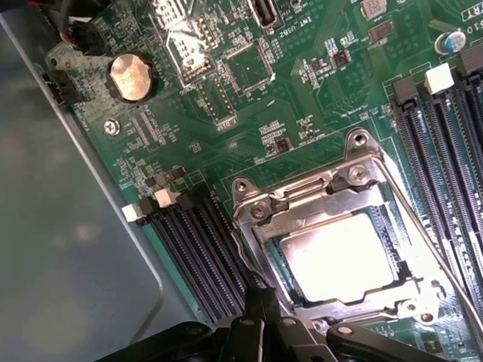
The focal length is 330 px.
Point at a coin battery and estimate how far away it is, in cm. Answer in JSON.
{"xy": [129, 78], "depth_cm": 14.5}
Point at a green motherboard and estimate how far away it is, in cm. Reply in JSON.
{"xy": [245, 119], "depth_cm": 14.4}
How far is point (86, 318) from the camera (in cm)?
13.4
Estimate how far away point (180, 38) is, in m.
0.138
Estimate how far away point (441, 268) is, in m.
0.146
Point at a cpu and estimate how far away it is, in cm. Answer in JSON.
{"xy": [349, 256], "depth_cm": 14.7}
